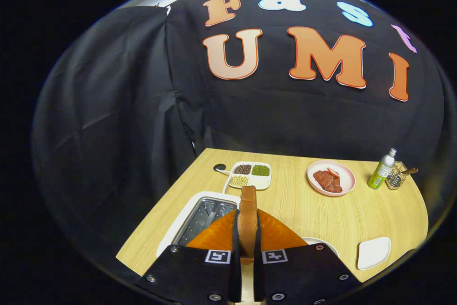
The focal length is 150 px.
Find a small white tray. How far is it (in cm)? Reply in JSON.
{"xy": [260, 181], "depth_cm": 51.9}
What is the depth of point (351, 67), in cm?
42.8
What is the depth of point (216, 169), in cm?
60.8
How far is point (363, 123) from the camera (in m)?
0.555
